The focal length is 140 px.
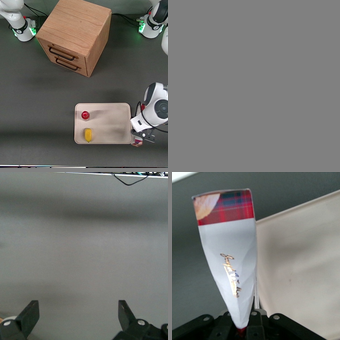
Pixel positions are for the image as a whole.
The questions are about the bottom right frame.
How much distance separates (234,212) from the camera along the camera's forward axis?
8.7 cm

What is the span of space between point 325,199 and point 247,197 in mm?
229

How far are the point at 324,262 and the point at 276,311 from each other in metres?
0.135

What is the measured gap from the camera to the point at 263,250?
0.265m

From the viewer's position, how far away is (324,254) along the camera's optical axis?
263mm

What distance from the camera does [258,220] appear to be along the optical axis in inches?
10.30

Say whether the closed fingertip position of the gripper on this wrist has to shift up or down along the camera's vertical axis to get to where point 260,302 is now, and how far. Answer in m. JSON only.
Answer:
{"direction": "down", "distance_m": 0.038}

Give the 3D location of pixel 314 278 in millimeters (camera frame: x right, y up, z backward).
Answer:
(113, -43, -265)

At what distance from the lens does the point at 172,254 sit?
0.272m

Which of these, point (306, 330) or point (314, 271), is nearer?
point (306, 330)

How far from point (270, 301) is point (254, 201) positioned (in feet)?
0.649

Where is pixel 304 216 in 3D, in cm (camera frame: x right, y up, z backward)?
(9.2, 7.6, -26.1)

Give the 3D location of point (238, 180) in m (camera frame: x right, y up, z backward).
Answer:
(-0.034, 0.146, -0.262)

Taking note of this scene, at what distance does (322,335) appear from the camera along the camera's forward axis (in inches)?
10.62

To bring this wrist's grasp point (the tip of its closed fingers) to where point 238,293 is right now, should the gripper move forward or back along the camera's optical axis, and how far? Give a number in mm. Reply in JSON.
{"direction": "back", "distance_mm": 68}

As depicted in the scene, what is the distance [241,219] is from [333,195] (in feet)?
0.812

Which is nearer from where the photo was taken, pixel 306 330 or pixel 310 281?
pixel 306 330

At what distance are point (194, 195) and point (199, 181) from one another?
0.097 ft

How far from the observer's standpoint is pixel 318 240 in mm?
262

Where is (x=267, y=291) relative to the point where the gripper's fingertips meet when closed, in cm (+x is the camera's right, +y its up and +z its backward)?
(3.7, -1.7, -10.6)

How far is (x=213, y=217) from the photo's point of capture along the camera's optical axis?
8.6cm

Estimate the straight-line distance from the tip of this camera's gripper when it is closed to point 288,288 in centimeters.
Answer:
13.1

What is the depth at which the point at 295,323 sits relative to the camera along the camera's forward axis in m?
0.100

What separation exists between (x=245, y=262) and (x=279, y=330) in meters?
0.056

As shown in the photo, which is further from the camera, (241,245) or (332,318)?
(332,318)
